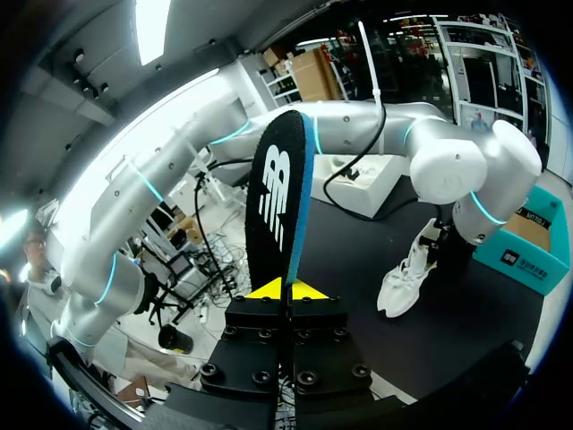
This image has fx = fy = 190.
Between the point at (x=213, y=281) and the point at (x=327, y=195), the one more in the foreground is the point at (x=327, y=195).
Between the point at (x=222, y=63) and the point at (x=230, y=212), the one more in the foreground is the point at (x=230, y=212).
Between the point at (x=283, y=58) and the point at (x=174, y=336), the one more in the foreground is the point at (x=174, y=336).
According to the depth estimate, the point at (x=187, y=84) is 3.35 meters from the camera.
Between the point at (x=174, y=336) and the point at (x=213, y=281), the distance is 0.77 meters.
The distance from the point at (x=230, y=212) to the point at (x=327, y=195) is 2.43 meters.
